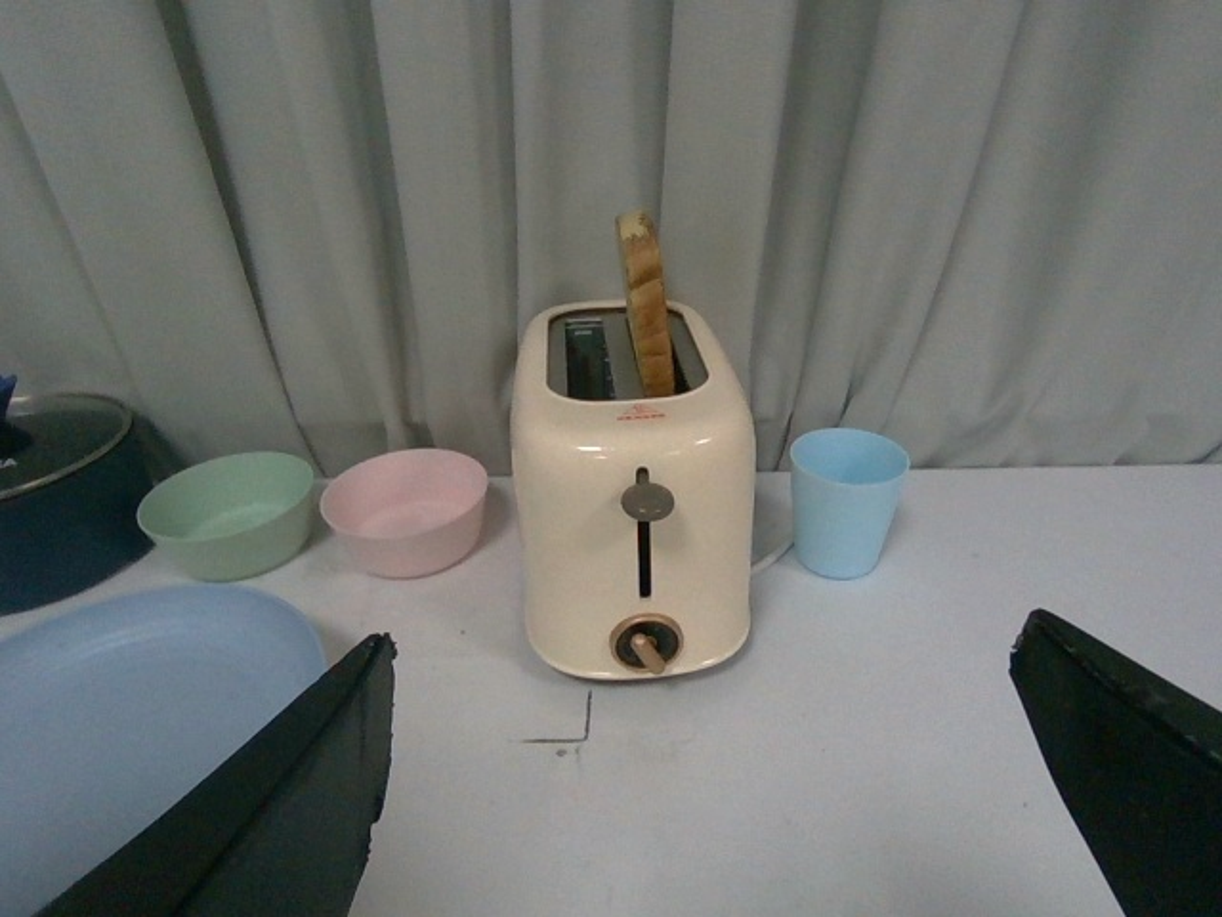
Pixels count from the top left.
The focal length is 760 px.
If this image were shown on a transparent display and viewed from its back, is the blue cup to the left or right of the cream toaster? Left.
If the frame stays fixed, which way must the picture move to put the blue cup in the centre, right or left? Left.
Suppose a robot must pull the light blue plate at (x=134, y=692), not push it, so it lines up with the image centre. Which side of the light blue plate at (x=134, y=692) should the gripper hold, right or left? Right.
